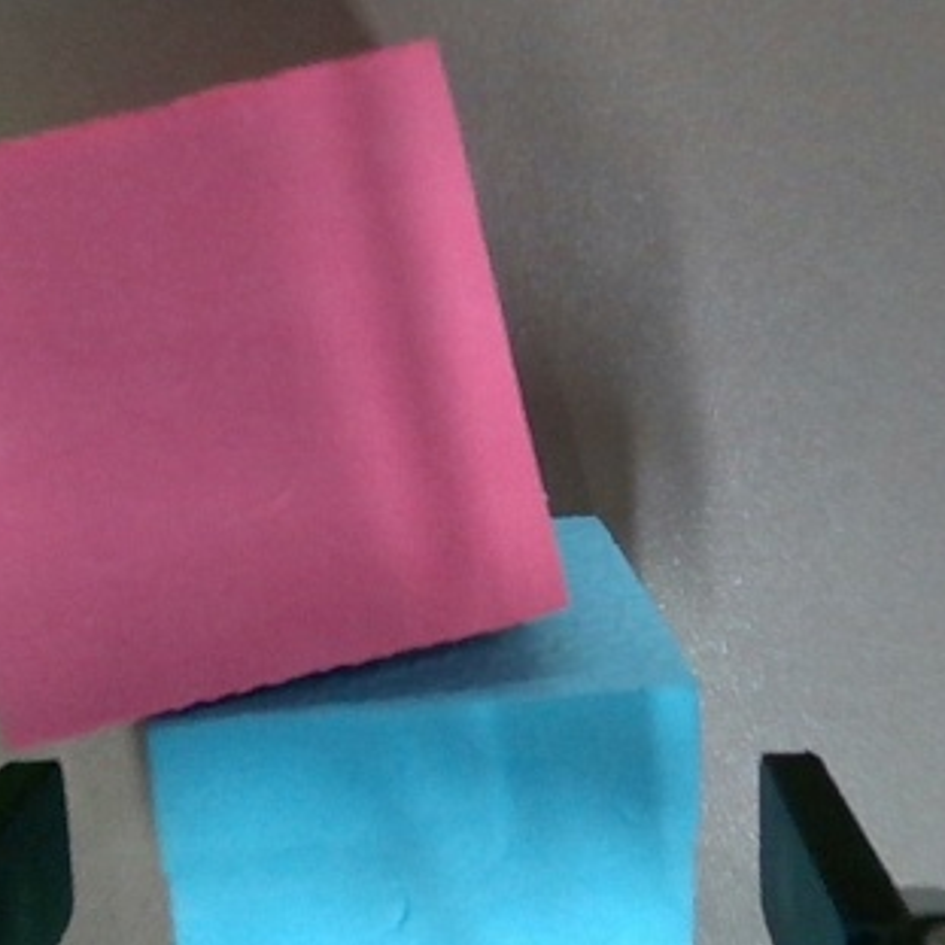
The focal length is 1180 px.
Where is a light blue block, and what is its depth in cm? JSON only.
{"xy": [429, 855], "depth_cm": 12.2}
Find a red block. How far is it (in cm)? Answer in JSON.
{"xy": [192, 360], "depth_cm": 10.7}
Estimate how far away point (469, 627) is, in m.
0.12
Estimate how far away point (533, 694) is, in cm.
12.0
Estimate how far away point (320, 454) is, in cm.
11.0
